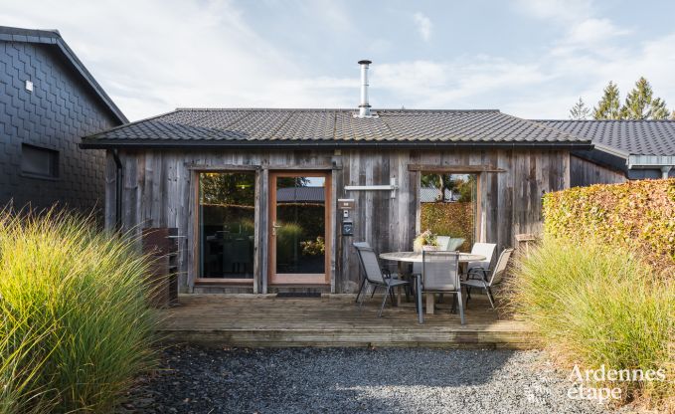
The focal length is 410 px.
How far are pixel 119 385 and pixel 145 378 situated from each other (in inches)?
26.6

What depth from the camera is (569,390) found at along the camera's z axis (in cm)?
331

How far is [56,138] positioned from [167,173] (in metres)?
3.13

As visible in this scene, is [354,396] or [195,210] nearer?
[354,396]

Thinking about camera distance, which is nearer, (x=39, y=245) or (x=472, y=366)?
(x=39, y=245)

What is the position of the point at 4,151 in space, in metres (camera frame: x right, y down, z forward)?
(-5.41, -0.90, 6.66)

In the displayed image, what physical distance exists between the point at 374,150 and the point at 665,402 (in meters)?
4.82

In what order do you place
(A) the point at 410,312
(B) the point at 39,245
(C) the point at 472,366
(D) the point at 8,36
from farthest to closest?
(D) the point at 8,36 → (A) the point at 410,312 → (C) the point at 472,366 → (B) the point at 39,245

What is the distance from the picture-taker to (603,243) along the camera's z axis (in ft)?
15.6

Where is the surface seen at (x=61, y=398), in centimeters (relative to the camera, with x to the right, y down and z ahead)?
(-158, 109, 234)

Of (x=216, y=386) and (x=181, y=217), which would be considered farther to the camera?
(x=181, y=217)

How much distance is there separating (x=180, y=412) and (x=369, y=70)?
756 centimetres

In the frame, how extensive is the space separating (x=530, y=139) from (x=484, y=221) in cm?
148

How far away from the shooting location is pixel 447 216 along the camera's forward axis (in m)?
6.91

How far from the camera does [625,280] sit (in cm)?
361

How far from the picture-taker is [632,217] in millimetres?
4355

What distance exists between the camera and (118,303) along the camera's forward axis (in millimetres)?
2836

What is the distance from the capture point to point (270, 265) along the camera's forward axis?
6.88 meters

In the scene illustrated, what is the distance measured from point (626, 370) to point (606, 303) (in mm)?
497

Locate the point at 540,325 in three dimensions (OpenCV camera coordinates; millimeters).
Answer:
(1977, 1158, 4000)

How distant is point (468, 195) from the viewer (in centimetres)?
691

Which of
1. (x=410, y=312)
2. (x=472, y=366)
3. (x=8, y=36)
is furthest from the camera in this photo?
(x=8, y=36)

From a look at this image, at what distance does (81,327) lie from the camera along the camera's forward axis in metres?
2.45
